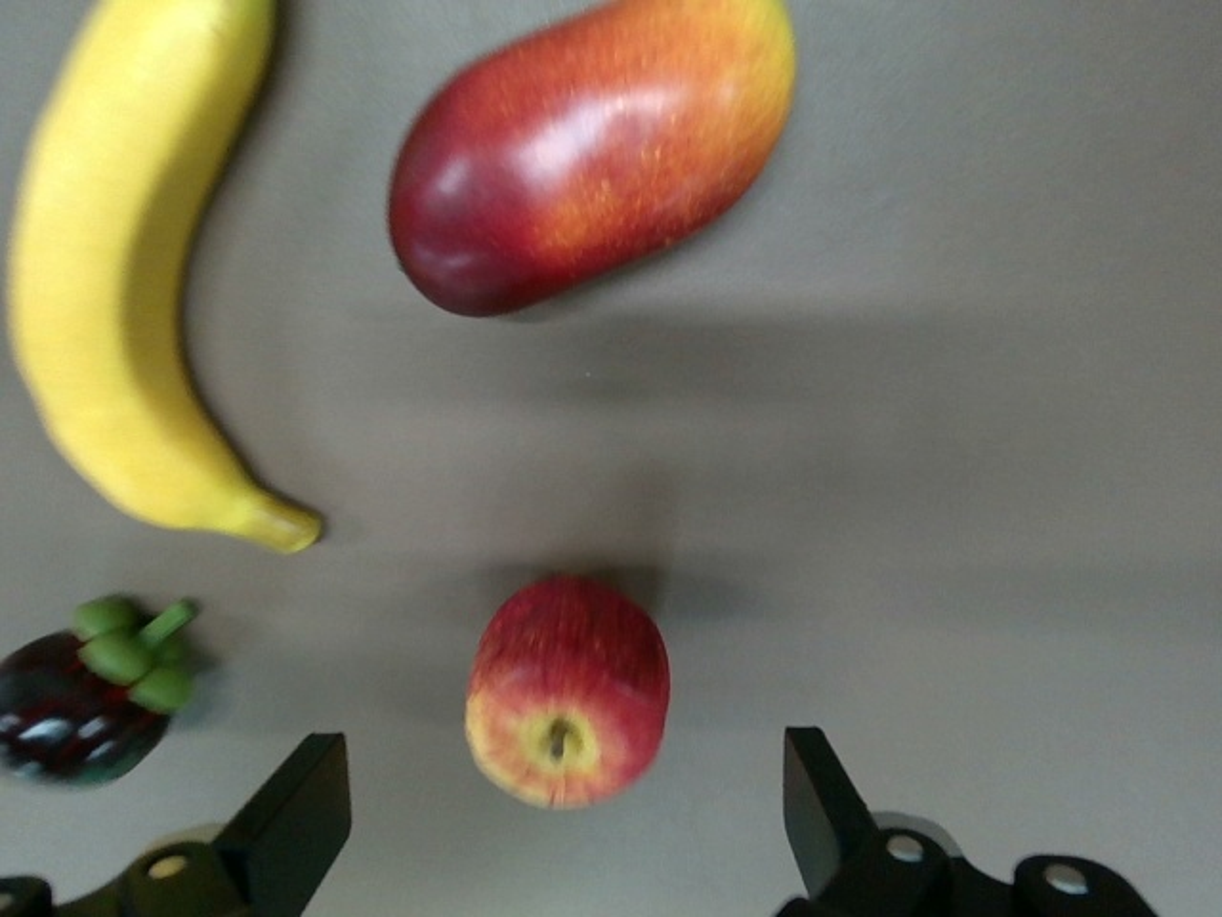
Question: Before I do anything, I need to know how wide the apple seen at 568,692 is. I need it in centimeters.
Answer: 6.6 centimeters

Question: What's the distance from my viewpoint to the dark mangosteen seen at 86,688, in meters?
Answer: 0.262 meters

